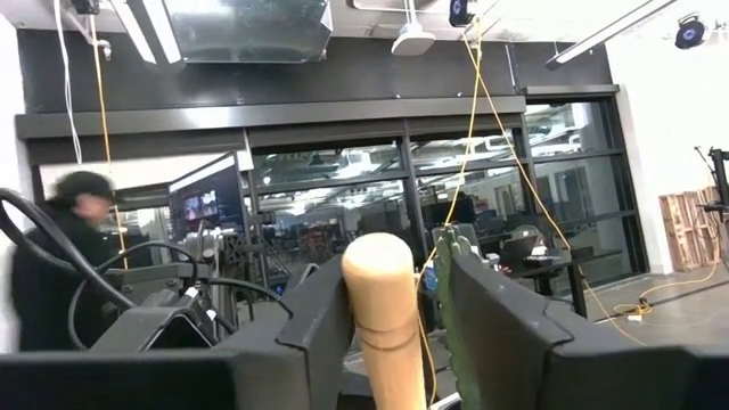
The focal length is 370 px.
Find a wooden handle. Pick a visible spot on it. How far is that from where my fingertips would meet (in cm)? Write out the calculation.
Where the fingertips would meet: pixel (407, 267), depth ≈ 10.9 cm
Wooden handle: pixel (378, 255), depth ≈ 9.3 cm
Forward = object depth - fingertip depth = 9.3 - 10.9 = -1.6 cm
Right of the fingertips ≈ -0.9 cm
Down from the fingertips ≈ -0.6 cm
Distance = √(forward² + right² + down²) = √((-1.6)² + (-0.9)² + (-0.6)²) = 1.9 cm
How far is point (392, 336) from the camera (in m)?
0.097
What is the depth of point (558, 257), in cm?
262.9
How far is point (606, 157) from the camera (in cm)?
472.7
